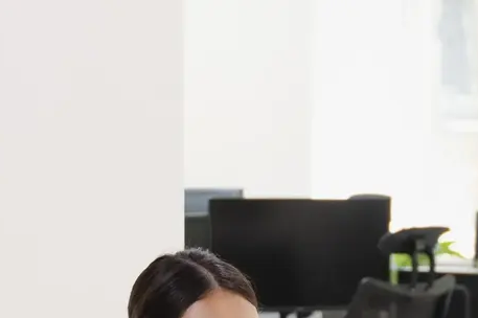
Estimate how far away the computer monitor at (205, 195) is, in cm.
895.5
